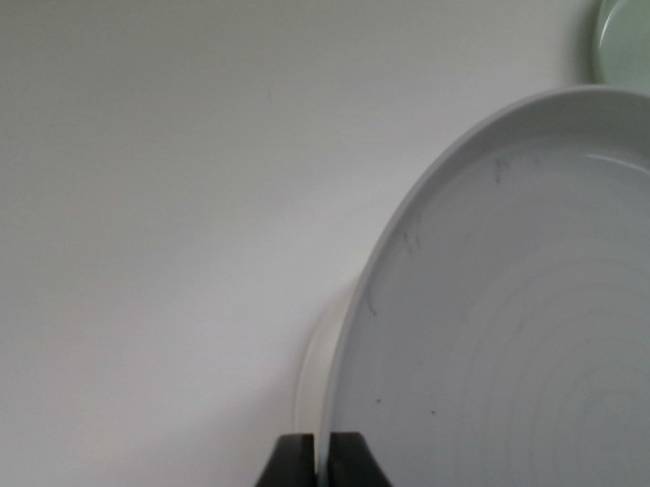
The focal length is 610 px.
> depth from camera for the point at (x=600, y=317)
Round it.
17 centimetres.
> I'm trying to tell which is farther from the camera, the point at (x=243, y=336) or the point at (x=465, y=466).
The point at (x=243, y=336).
> Okay, how far behind the point at (x=260, y=468) does the point at (x=520, y=57) sit? Round it.
6 centimetres.
> Tell me if the point at (x=215, y=50) is nearer to the camera than 20 centimetres. Write 1 for yes and 0 for no.
0
